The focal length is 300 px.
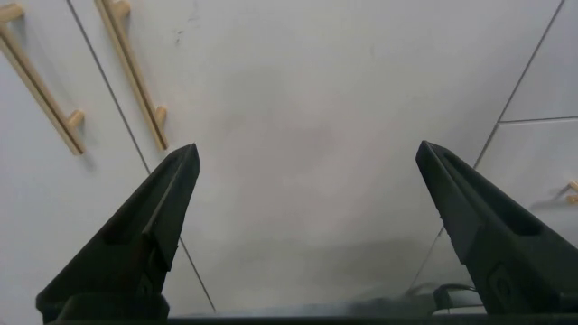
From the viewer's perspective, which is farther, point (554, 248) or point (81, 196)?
point (81, 196)

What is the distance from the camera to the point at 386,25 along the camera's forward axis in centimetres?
24.1

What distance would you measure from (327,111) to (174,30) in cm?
15.2

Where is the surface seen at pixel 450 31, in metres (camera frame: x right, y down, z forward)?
(0.139, -0.117, 0.250)

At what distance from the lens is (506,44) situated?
0.864 feet

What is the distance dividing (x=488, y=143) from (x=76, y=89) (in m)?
0.434

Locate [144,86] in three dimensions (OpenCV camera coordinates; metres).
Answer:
(-0.120, -0.068, 0.245)

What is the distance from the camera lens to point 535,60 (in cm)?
27.8

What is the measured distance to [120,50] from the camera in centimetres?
21.8

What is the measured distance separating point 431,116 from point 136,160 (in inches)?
12.44

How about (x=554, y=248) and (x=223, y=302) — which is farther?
(x=223, y=302)

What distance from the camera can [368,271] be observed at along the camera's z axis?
55.1cm

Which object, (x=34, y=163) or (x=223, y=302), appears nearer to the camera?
(x=34, y=163)

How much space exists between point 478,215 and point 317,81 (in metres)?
0.205

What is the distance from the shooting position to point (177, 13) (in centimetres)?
21.8

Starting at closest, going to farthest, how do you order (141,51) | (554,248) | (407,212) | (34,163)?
(554,248) < (141,51) < (34,163) < (407,212)

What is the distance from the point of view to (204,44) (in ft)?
0.776

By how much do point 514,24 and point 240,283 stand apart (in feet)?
1.714

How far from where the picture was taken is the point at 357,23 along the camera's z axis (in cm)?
23.7

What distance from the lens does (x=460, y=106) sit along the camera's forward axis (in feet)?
1.002

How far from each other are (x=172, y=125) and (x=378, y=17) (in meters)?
0.208

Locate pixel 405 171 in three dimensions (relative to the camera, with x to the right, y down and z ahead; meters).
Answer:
(0.145, 0.006, 0.367)

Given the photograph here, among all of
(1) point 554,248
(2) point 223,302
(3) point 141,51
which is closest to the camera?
(1) point 554,248
